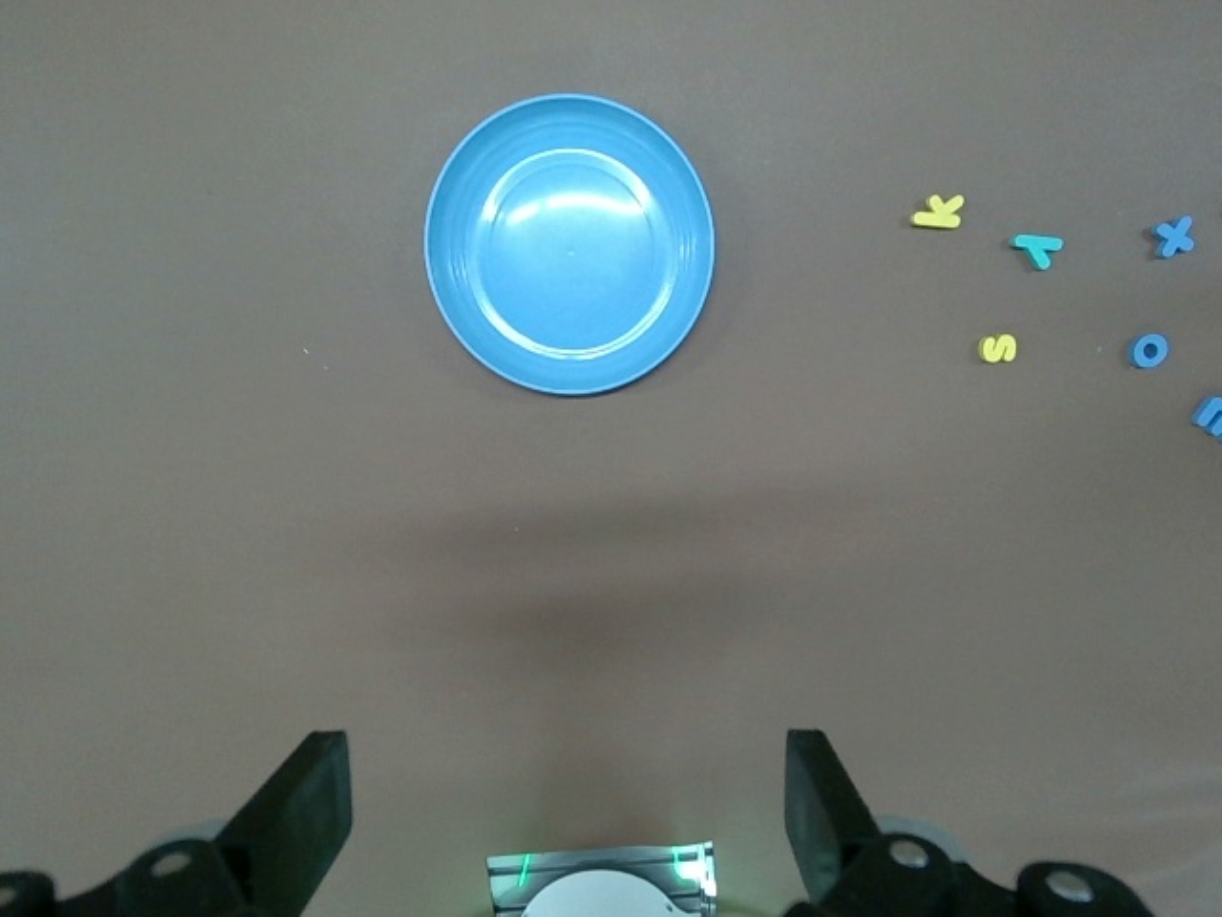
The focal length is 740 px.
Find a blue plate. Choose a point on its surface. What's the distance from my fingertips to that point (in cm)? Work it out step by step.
Where the fingertips would meet: at (570, 746), depth ≈ 16.4 cm
Blue plate: at (569, 218), depth ≈ 51.3 cm
Ahead = object depth − fingertip depth = 51.3 − 16.4 = 34.9 cm
Right of the fingertips ≈ -2.2 cm
Down from the fingertips ≈ -23.5 cm
Straight-line distance = √(ahead² + right² + down²) = √(34.9² + (-2.2)² + (-23.5)²) = 42.1 cm
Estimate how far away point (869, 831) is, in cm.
11.4
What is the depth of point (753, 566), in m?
0.570
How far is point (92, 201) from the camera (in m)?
0.510
